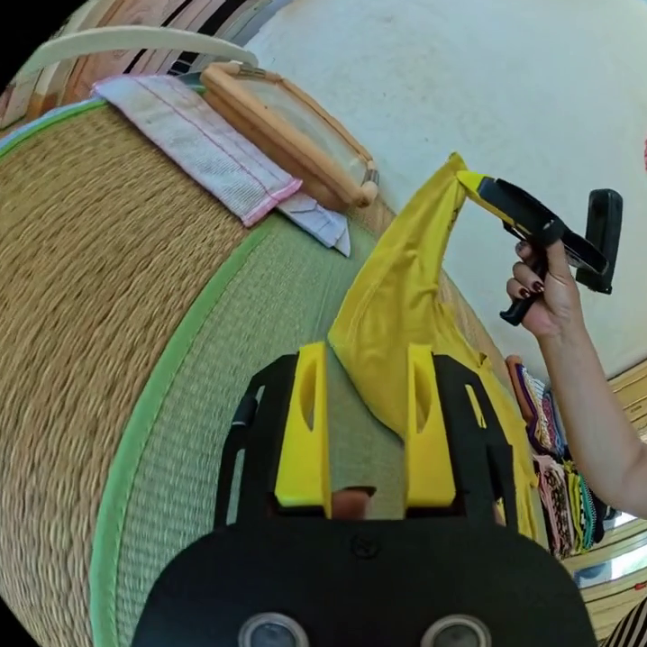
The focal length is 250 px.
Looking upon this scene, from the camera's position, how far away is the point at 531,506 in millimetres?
557

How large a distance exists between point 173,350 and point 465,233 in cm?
107.9

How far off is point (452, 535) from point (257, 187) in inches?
16.48

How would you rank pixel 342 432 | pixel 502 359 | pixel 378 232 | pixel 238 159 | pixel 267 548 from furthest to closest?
pixel 502 359
pixel 378 232
pixel 238 159
pixel 342 432
pixel 267 548

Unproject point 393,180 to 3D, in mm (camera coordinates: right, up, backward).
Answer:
(239, 538, -850)

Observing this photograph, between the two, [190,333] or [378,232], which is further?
[378,232]

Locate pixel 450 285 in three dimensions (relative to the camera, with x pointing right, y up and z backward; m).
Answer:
(0.555, 0.183, -1.037)

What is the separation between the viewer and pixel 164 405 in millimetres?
168

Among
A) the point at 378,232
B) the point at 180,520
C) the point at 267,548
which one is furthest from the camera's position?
the point at 378,232

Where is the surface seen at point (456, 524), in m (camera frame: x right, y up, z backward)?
(0.029, -0.046, -0.041)

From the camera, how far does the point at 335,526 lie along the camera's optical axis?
1.82 inches

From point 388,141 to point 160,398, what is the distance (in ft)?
3.156

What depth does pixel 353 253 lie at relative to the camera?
511 mm

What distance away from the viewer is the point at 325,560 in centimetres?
3.9

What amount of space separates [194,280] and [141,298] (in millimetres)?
59

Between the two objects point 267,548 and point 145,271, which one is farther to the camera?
point 145,271

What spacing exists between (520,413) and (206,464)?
157.1 cm

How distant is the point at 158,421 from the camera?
0.158 meters

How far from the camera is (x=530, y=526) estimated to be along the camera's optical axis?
48.5cm

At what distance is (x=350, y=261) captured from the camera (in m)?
0.485

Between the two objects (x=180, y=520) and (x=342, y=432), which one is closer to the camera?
(x=180, y=520)

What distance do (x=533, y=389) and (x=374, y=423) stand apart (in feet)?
5.085

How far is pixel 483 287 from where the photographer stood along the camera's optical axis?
1.090 meters
